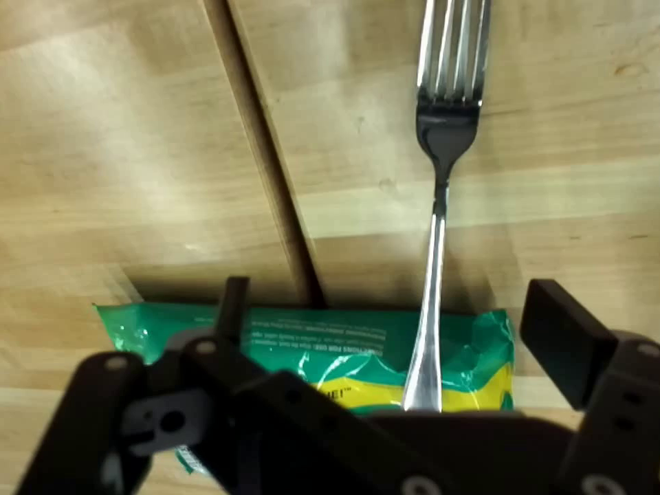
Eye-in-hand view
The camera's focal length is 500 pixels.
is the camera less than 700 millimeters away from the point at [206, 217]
Yep.
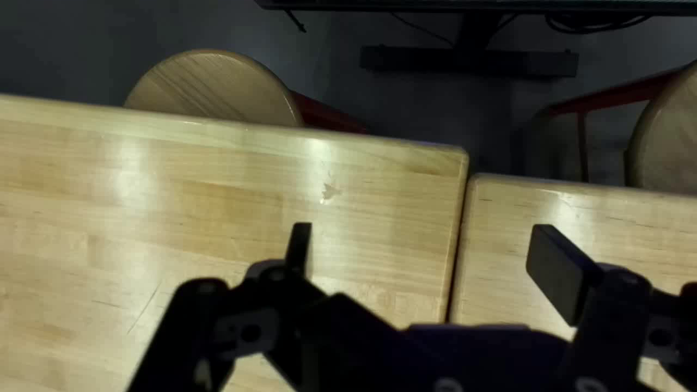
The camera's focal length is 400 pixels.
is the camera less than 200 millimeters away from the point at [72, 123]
Nope.
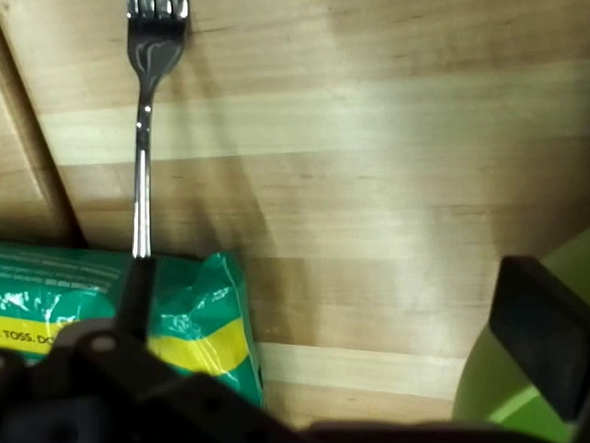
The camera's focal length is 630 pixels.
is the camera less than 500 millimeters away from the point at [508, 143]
Yep.
